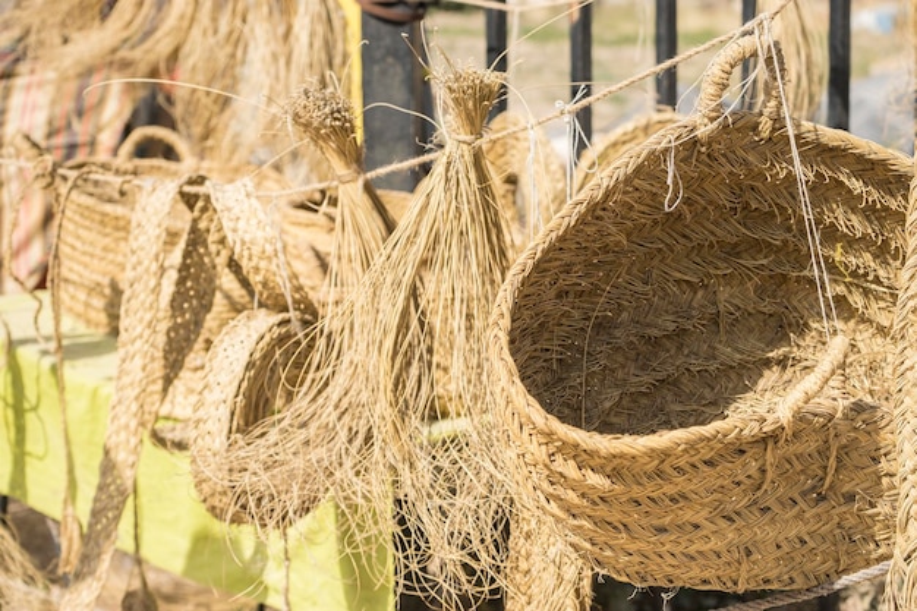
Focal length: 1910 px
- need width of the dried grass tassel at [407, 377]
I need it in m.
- Around 0.136 m
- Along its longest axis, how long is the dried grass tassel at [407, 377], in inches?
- Around 15.9 in
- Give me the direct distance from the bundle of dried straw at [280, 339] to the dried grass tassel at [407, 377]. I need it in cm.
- Around 13.7 cm
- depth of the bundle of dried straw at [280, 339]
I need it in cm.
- Around 157.3 cm
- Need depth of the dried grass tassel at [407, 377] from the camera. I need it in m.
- Around 1.493 m
